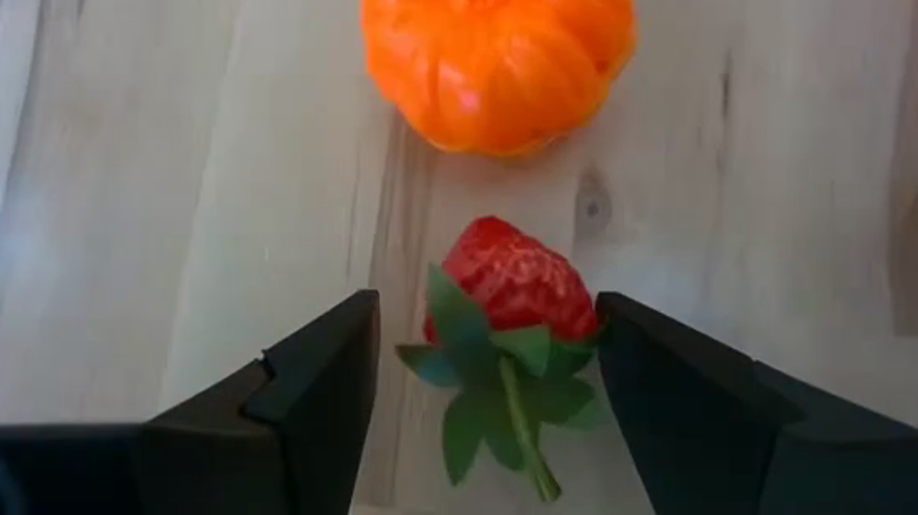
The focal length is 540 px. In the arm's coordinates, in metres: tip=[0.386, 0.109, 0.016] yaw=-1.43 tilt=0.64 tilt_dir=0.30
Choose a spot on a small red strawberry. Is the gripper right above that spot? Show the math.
Small red strawberry: at (515, 281)
Going straight down, the gripper lands at: (489, 313)
Error right in the image: about 0.006 m
Error up in the image: about 0.004 m
Image right, in the arm's axes = (cos(yaw), sin(yaw)) = (cos(-1.43), sin(-1.43)) = (0.140, -0.990)
Image up, in the arm's axes = (-sin(yaw), cos(yaw)) = (0.990, 0.140)
Move = error right * image right + error up * image up = 0.006 * (0.140, -0.990) + 0.004 * (0.990, 0.140) = (0.005, -0.005) m
New position = tip + move = (0.386, 0.109) + (0.005, -0.005) = (0.391, 0.104) m
Distance to move = sqrt(0.005^2 + (-0.005)^2) = 0.007 m
Lined up (within 0.02 m)? 0.007 < 0.02, so yes
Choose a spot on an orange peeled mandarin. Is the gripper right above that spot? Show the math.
Orange peeled mandarin: at (497, 22)
Going straight down, the gripper lands at: (489, 313)
Error right in the image: about 0.004 m
Error up in the image: about 0.045 m
Image right, in the arm's axes = (cos(yaw), sin(yaw)) = (cos(-1.43), sin(-1.43)) = (0.140, -0.990)
Image up, in the arm's axes = (-sin(yaw), cos(yaw)) = (0.990, 0.140)
Move = error right * image right + error up * image up = 0.004 * (0.140, -0.990) + 0.045 * (0.990, 0.140) = (0.045, 0.002) m
New position = tip + move = (0.386, 0.109) + (0.045, 0.002) = (0.431, 0.111) m
Distance to move = sqrt(0.045^2 + 0.002^2) = 0.045 m
Lined up (within 0.02 m)? 0.045 >= 0.02, so no
